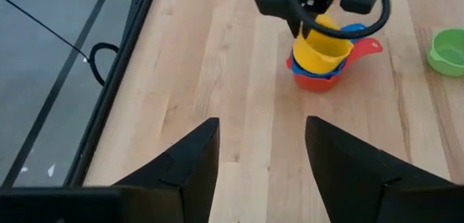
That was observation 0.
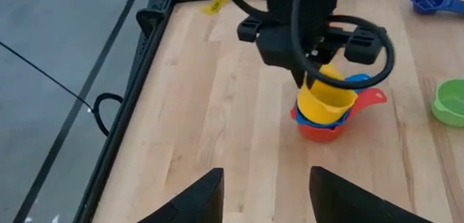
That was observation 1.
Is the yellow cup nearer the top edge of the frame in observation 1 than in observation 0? No
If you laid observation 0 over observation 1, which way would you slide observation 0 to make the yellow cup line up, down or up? Down
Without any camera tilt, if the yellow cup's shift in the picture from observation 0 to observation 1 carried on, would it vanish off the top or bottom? Bottom
